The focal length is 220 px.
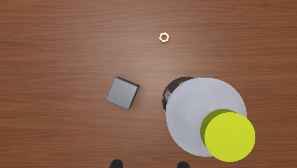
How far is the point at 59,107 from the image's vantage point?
32.9cm

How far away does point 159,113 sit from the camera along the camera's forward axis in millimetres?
324

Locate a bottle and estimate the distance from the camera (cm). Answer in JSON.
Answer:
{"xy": [217, 127], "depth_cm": 12.9}

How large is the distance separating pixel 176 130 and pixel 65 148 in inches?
8.79

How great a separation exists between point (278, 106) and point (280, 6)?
0.145 m

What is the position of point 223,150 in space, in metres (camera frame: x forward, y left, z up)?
(0.129, -0.045, -0.040)

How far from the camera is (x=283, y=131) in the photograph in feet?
1.048

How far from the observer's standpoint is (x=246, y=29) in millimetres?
315

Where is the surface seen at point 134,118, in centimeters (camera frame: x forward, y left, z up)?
(32.6, 2.1, -5.2)

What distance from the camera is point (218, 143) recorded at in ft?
0.423

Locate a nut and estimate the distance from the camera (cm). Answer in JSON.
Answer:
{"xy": [165, 34], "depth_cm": 31.3}

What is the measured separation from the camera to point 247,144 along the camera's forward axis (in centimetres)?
12.8

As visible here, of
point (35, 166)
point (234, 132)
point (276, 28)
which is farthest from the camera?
point (35, 166)

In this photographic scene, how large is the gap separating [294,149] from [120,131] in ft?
0.852

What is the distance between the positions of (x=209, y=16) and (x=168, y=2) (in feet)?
0.206

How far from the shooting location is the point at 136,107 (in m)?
0.325

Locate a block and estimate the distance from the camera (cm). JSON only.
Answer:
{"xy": [122, 92], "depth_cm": 29.0}

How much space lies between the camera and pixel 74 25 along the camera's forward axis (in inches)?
12.69

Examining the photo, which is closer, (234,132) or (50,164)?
(234,132)
